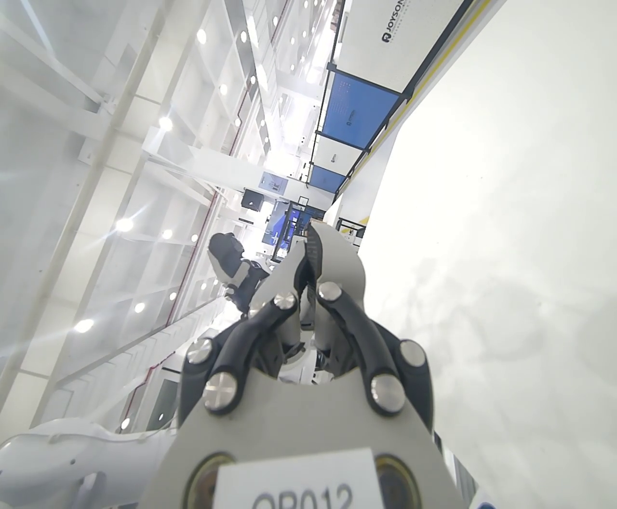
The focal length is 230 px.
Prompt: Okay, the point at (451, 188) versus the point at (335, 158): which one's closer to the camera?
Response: the point at (451, 188)

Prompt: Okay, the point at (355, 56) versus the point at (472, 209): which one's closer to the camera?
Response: the point at (472, 209)

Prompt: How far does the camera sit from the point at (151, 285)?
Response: approximately 552 cm

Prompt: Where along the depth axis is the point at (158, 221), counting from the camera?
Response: approximately 539 cm

